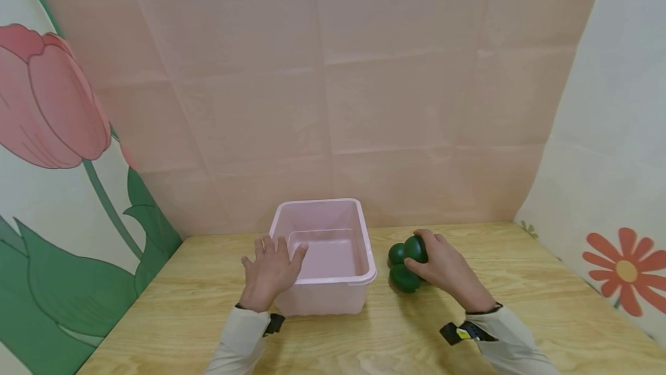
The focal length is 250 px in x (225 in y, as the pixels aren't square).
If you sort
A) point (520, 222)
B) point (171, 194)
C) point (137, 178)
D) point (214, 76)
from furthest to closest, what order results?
point (520, 222) → point (171, 194) → point (137, 178) → point (214, 76)

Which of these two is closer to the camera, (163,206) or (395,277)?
(395,277)

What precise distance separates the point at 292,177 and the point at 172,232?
1.357 ft

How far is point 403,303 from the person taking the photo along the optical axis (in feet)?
1.74

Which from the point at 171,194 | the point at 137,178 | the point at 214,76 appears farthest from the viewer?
the point at 171,194

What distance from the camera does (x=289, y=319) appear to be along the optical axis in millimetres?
510

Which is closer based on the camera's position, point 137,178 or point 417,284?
point 417,284

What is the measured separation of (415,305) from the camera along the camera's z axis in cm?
52.5

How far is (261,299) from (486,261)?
55.9 centimetres

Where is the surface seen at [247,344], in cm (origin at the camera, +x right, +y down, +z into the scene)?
(-11.3, 23.0, 32.7)

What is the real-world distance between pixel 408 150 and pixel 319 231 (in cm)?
33.5

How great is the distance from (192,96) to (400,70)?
449 mm

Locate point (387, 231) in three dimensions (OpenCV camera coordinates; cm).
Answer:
(16.6, 14.8, 78.1)

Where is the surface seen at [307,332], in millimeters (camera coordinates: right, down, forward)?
(-48, 310, 484)

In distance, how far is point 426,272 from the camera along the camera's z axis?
415mm

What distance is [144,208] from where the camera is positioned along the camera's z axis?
0.62 m

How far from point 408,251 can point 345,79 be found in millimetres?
416

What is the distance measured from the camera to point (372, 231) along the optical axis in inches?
31.62

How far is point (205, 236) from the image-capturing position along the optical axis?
30.84 inches

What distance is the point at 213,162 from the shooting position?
24.99 inches

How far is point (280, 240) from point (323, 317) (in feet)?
0.63

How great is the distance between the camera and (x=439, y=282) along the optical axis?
1.284 feet
